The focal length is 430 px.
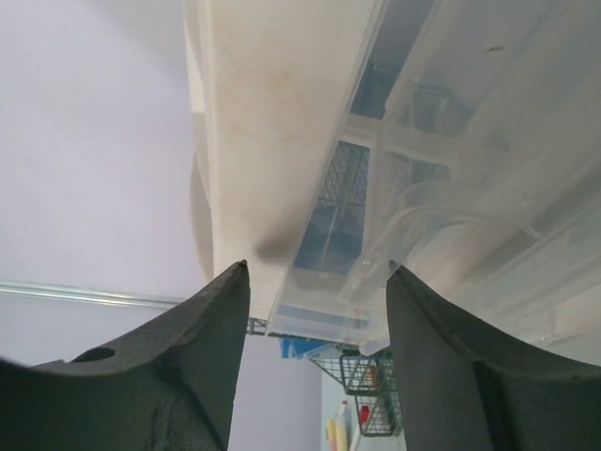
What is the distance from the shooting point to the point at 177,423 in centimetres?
7.4

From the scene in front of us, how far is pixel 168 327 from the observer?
0.091m

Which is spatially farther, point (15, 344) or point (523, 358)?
point (15, 344)

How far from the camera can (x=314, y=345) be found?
0.525 metres

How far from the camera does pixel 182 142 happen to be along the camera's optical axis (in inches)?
28.74

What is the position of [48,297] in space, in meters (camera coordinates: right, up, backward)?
(-0.673, -0.193, -1.168)

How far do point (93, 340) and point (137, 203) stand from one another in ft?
1.552

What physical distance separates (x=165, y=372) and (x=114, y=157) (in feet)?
2.537

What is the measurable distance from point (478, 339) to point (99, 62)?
0.673 m

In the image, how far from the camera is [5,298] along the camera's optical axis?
3.759 feet

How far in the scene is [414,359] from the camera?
103 millimetres

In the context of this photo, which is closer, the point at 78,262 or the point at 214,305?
the point at 214,305

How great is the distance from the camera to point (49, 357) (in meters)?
1.079

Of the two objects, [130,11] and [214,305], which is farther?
[130,11]

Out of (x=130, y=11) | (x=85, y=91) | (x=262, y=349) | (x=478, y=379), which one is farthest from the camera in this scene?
(x=262, y=349)

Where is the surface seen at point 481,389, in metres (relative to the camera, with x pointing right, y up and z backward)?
(0.027, -0.024, -0.062)

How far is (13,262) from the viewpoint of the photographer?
107.2 cm

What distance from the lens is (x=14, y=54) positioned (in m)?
0.613

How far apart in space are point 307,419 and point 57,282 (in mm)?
745

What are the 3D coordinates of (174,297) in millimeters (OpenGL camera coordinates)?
(-347, -199, -1194)

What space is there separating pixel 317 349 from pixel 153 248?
0.593 m

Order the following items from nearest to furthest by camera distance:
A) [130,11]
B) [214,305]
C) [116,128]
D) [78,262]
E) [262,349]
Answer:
1. [214,305]
2. [130,11]
3. [116,128]
4. [78,262]
5. [262,349]

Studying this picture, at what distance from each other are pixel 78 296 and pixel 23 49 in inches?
29.28
